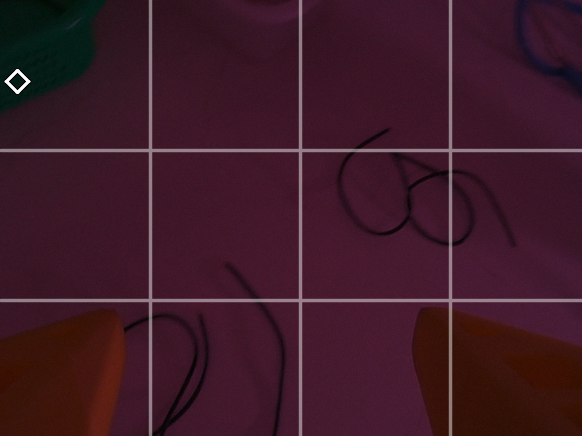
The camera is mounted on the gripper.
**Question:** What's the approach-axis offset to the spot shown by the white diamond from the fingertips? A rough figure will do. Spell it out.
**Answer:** twenty-five centimetres

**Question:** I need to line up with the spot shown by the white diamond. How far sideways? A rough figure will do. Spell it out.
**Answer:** nineteen centimetres left

